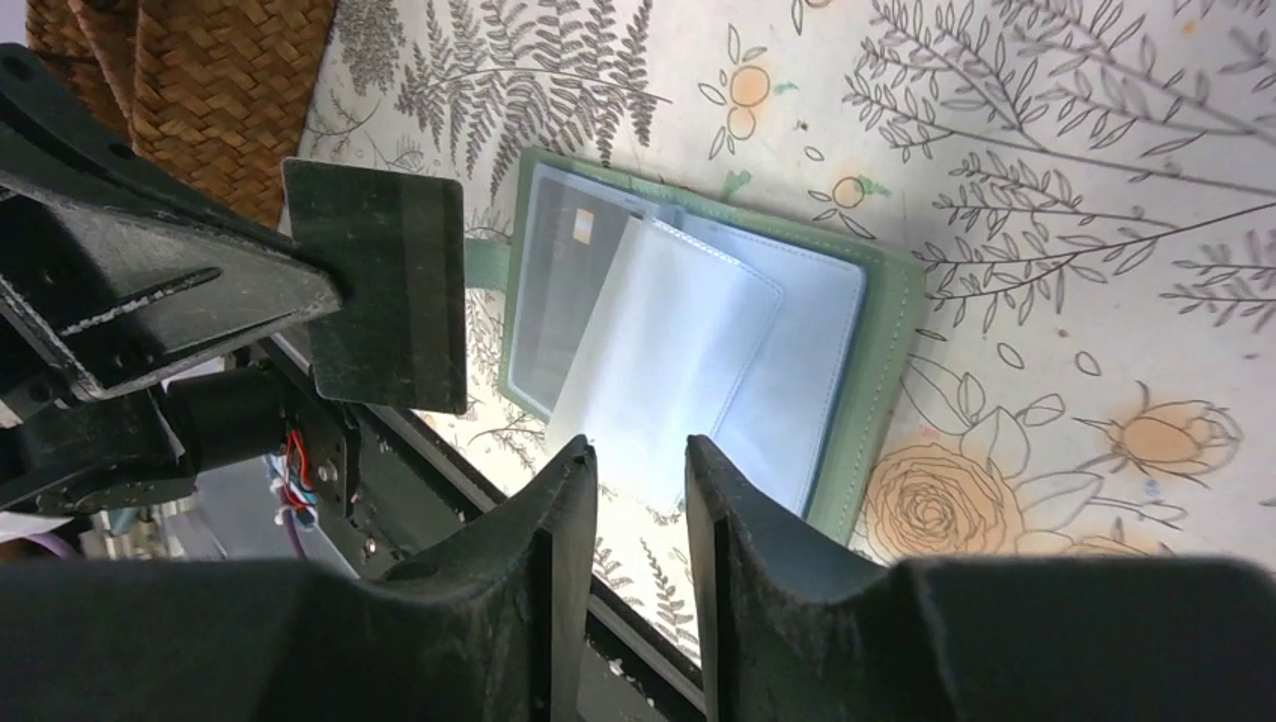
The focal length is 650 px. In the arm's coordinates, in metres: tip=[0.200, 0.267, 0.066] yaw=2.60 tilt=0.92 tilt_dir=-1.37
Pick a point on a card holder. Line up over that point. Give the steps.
Card holder: at (683, 315)
Spot straight below the gripper: (767, 396)
Gap right in the image ≈ -0.030 m
Gap up in the image ≈ 0.021 m
Image right, in the arm's axes = (cos(yaw), sin(yaw)) = (cos(2.60), sin(2.60)) = (-0.857, 0.516)
Image up, in the arm's axes = (-sin(yaw), cos(yaw)) = (-0.516, -0.857)
Move = gap right × image right + gap up × image up = -0.030 × (-0.857, 0.516) + 0.021 × (-0.516, -0.857) = (0.015, -0.033) m
New position = tip + move = (0.200, 0.267) + (0.015, -0.033) = (0.215, 0.234) m
Length of the move = √(0.015² + (-0.033)²) = 0.036 m
Lined up already (within 0.02 m)? 0.036 ≥ 0.02, so no
